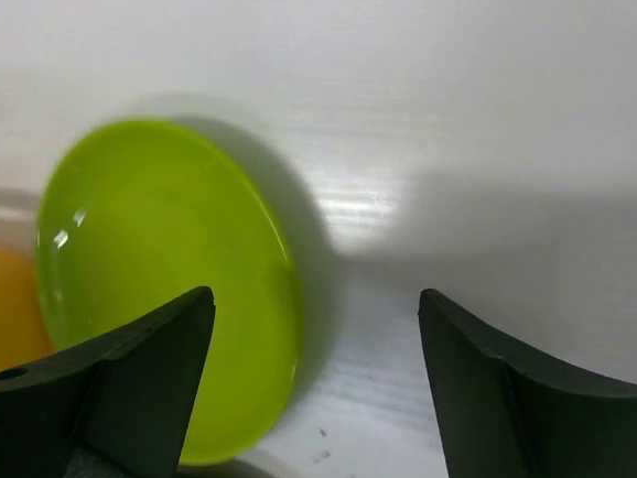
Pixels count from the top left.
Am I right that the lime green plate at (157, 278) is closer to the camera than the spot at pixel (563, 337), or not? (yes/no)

no

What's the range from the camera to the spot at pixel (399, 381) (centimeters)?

15.8 cm

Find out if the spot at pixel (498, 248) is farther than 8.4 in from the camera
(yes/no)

no

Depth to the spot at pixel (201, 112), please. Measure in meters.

0.177 m

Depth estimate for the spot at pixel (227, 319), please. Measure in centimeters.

18.3 cm

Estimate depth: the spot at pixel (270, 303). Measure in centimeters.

17.2 cm

